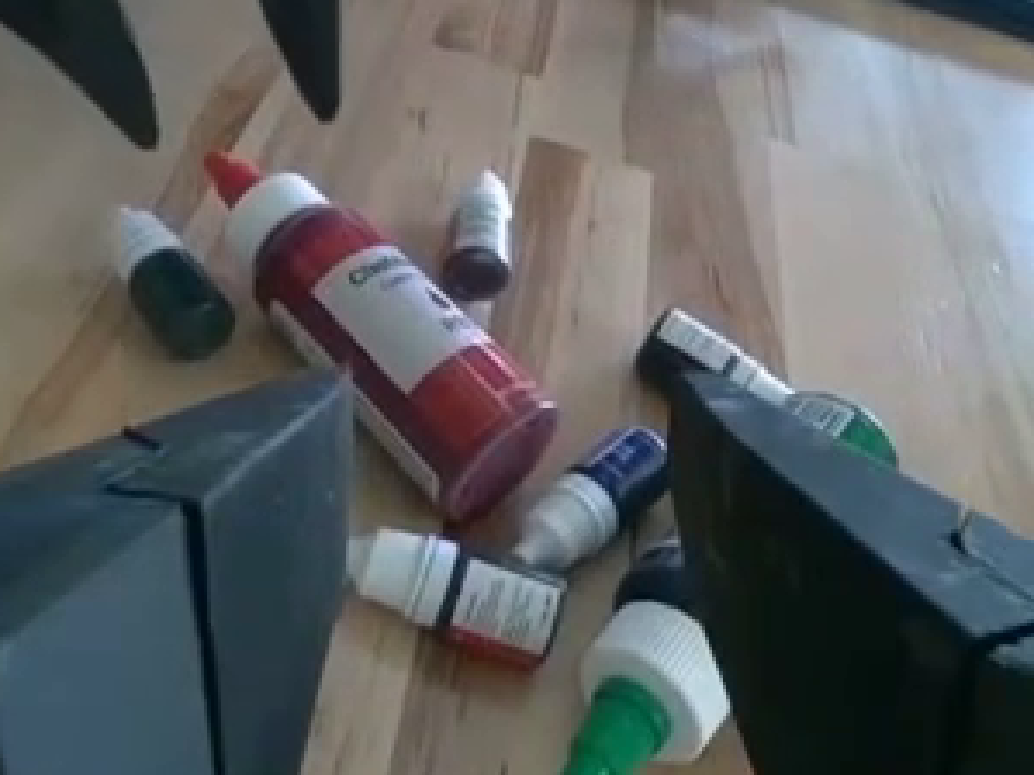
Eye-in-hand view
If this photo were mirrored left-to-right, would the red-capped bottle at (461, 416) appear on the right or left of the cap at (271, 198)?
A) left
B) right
A

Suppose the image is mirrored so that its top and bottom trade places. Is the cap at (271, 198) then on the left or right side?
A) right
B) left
B

